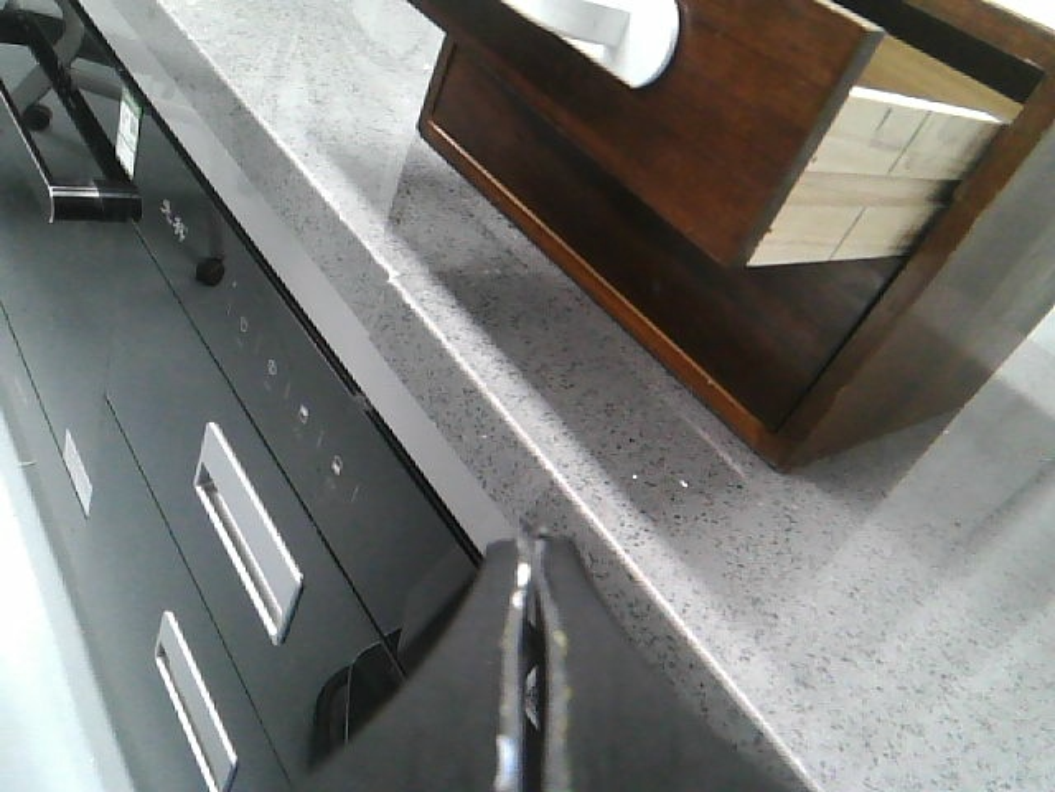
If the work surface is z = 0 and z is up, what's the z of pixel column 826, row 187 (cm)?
14.3 centimeters

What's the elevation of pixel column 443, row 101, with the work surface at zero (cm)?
2.9 centimeters

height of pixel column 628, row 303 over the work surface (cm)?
1.8 centimeters

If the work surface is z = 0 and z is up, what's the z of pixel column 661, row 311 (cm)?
2.6 centimeters

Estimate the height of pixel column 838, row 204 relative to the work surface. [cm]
13.7 centimeters

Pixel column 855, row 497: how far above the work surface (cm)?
0.0 centimeters

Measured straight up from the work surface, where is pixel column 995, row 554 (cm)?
0.0 centimeters

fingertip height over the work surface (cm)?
11.4 centimeters

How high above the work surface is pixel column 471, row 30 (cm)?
12.1 centimeters

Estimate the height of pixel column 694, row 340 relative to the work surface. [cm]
2.7 centimeters

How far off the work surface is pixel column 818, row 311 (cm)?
7.8 centimeters

